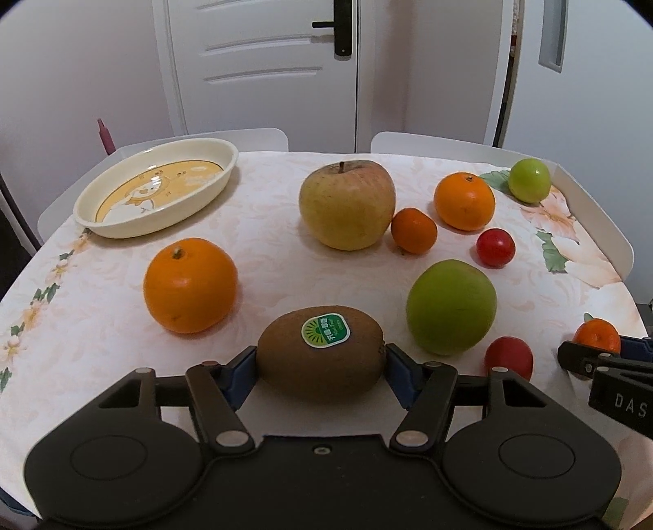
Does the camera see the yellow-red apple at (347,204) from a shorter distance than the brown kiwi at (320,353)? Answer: nope
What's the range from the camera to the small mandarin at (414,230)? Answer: around 0.209m
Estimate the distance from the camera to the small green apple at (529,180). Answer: around 0.267m
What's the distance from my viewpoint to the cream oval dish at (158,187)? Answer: around 0.308m
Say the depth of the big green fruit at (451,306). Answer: around 0.142m
